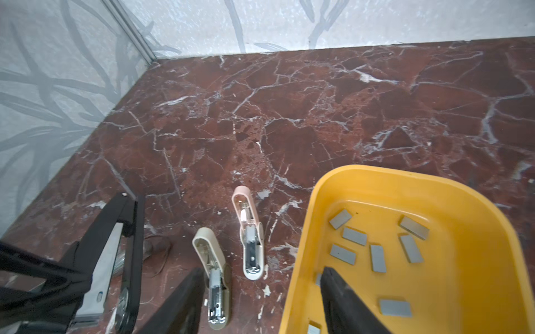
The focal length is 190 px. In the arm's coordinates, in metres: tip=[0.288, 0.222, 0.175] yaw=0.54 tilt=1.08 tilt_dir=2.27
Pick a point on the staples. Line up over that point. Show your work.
Staples: at (378, 258)
Where the gripper would land: (289, 288)
Gap right in the image ≈ 0.096 m
Gap up in the image ≈ 0.028 m
Image right, in the arm's axes = (cos(yaw), sin(yaw)) = (cos(0.54), sin(0.54)) = (0.858, 0.514)
Image up, in the arm's axes = (-sin(yaw), cos(yaw)) = (-0.514, 0.858)
Move = gap right × image right + gap up × image up = 0.096 × (0.858, 0.514) + 0.028 × (-0.514, 0.858) = (0.068, 0.073) m
Target = tip + move = (0.288, 0.222) + (0.068, 0.073) = (0.356, 0.295) m
Length of the move = √(0.068² + 0.073²) = 0.100 m
Lined up before the move (within 0.02 m)? 0.100 ≥ 0.02, so no
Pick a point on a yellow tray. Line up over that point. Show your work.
Yellow tray: at (405, 176)
Where the gripper would land: (289, 288)
Gap right in the image ≈ 0.132 m
Gap up in the image ≈ 0.091 m
Image right, in the arm's axes = (cos(yaw), sin(yaw)) = (cos(0.54), sin(0.54)) = (0.858, 0.514)
Image up, in the arm's axes = (-sin(yaw), cos(yaw)) = (-0.514, 0.858)
Move = gap right × image right + gap up × image up = 0.132 × (0.858, 0.514) + 0.091 × (-0.514, 0.858) = (0.066, 0.146) m
Target = tip + move = (0.288, 0.222) + (0.066, 0.146) = (0.354, 0.368) m
Length of the move = √(0.066² + 0.146²) = 0.160 m
Lined up before the move (within 0.02 m)? 0.160 ≥ 0.02, so no
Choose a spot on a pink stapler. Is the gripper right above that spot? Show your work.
Pink stapler: at (250, 240)
Where the gripper would land: (289, 288)
Gap right in the image ≈ -0.054 m
Gap up in the image ≈ 0.056 m
Image right, in the arm's axes = (cos(yaw), sin(yaw)) = (cos(0.54), sin(0.54)) = (0.858, 0.514)
Image up, in the arm's axes = (-sin(yaw), cos(yaw)) = (-0.514, 0.858)
Move = gap right × image right + gap up × image up = -0.054 × (0.858, 0.514) + 0.056 × (-0.514, 0.858) = (-0.075, 0.020) m
Target = tip + move = (0.288, 0.222) + (-0.075, 0.020) = (0.213, 0.242) m
Length of the move = √((-0.075)² + 0.020²) = 0.078 m
Lined up (within 0.02 m)? 0.078 ≥ 0.02, so no
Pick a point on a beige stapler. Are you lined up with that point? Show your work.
Beige stapler: at (212, 275)
Where the gripper would land: (289, 288)
Gap right in the image ≈ -0.103 m
Gap up in the image ≈ 0.019 m
Image right, in the arm's axes = (cos(yaw), sin(yaw)) = (cos(0.54), sin(0.54)) = (0.858, 0.514)
Image up, in the arm's axes = (-sin(yaw), cos(yaw)) = (-0.514, 0.858)
Move = gap right × image right + gap up × image up = -0.103 × (0.858, 0.514) + 0.019 × (-0.514, 0.858) = (-0.098, -0.037) m
Target = tip + move = (0.288, 0.222) + (-0.098, -0.037) = (0.190, 0.185) m
Length of the move = √((-0.098)² + (-0.037)²) = 0.105 m
Lined up (within 0.02 m)? 0.105 ≥ 0.02, so no
